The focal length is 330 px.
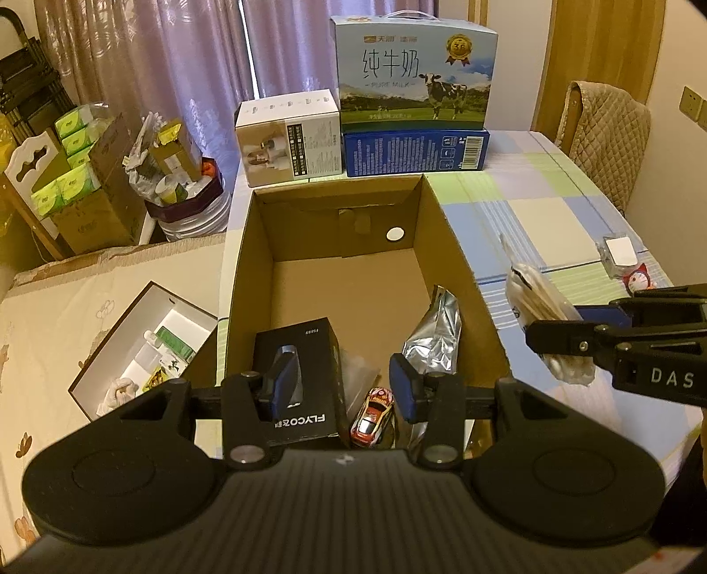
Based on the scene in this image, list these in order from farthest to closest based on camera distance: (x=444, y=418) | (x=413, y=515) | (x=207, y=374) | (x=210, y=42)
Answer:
(x=210, y=42)
(x=207, y=374)
(x=444, y=418)
(x=413, y=515)

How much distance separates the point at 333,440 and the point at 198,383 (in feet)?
1.430

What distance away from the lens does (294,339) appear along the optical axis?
1.029 feet

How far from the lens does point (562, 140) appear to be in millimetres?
722

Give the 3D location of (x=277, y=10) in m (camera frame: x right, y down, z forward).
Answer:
(-0.286, -1.143, 1.034)

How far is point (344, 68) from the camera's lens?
0.438m

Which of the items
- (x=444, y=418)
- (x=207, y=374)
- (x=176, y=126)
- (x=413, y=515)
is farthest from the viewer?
(x=176, y=126)

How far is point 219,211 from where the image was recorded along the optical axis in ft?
3.529

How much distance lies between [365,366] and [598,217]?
569 millimetres

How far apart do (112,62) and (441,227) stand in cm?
168.3

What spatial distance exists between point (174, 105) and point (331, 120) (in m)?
1.243

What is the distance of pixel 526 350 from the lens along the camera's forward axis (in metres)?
0.364

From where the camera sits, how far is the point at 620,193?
81.4 centimetres

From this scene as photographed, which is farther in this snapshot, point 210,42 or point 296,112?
point 210,42

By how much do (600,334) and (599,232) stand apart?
0.532 meters

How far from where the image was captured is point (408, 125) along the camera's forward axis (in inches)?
20.82

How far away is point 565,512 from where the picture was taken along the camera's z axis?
3.6 centimetres

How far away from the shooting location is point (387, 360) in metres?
0.369

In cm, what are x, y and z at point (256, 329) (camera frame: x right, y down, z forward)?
(-9.3, 5.3, 33.7)

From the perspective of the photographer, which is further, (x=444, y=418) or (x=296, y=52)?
(x=296, y=52)

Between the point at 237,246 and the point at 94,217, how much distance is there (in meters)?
0.746

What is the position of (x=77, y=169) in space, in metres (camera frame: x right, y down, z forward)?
(-0.790, -0.323, 0.692)

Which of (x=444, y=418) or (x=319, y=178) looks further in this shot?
(x=319, y=178)
